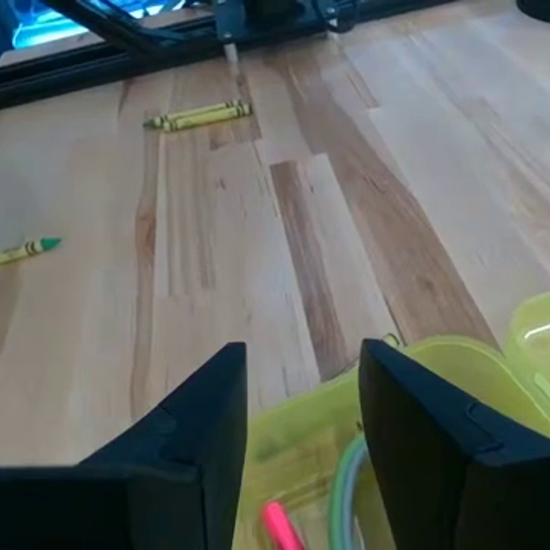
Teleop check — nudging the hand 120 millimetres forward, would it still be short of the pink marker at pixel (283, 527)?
nope

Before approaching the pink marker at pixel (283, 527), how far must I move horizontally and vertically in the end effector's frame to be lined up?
1 millimetre to the right / 104 millimetres down

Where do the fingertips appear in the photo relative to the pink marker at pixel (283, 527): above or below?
above

